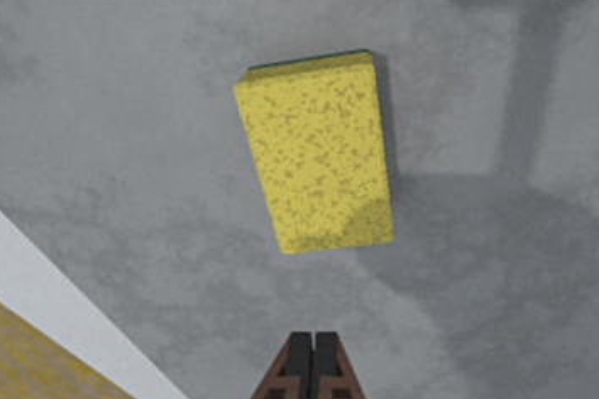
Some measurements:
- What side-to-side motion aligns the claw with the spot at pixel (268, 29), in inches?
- left: 1.0 inches
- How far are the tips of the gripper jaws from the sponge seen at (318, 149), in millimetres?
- 92 millimetres
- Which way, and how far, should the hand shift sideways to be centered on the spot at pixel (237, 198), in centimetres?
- left: 5.2 centimetres
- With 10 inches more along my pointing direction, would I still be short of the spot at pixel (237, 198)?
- no
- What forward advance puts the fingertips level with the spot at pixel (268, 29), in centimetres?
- 12.1 centimetres
